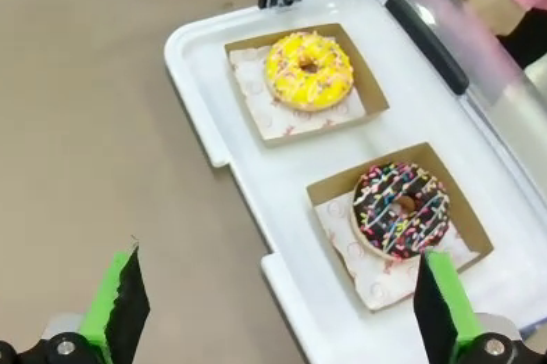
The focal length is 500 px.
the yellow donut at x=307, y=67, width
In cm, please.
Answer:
9.3 centimeters
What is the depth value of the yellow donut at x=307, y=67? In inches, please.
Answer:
21.2 inches
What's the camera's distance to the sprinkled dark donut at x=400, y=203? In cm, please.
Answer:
44.7 centimeters
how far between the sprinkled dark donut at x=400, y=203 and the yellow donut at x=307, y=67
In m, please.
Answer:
0.181 meters
